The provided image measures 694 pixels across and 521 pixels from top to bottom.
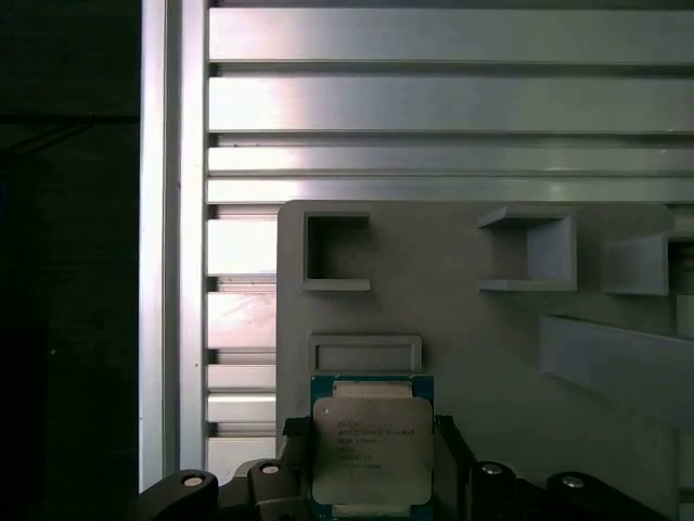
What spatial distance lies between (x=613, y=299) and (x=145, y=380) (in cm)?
25.9

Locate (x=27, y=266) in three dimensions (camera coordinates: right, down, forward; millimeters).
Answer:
(-787, 4, 1055)

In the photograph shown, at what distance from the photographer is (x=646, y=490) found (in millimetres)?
231

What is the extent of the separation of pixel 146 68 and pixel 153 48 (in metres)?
0.01

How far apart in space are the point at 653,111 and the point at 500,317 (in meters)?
0.15

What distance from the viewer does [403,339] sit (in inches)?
8.64

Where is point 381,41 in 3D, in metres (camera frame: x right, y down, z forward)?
(0.020, -0.125, 0.240)

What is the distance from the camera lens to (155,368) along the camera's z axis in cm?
23.4

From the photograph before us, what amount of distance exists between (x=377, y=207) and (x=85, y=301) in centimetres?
105.8

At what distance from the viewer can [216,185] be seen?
23.9 cm

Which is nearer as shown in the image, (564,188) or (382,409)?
(382,409)

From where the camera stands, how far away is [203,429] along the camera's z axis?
9.28 inches

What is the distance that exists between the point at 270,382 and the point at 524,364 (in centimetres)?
13.8

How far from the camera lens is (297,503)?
88mm

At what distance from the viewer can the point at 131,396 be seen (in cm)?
104.7

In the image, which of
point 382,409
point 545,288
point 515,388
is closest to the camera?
point 382,409

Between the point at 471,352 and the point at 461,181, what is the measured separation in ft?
0.31

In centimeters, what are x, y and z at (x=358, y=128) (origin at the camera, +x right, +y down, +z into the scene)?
(0.8, -7.6, 24.0)

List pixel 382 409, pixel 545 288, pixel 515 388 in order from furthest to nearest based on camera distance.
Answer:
1. pixel 515 388
2. pixel 545 288
3. pixel 382 409

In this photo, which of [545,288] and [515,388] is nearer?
[545,288]

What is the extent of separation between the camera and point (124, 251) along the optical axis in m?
1.06

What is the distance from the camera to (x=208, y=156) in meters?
0.24

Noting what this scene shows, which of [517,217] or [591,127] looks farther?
[591,127]
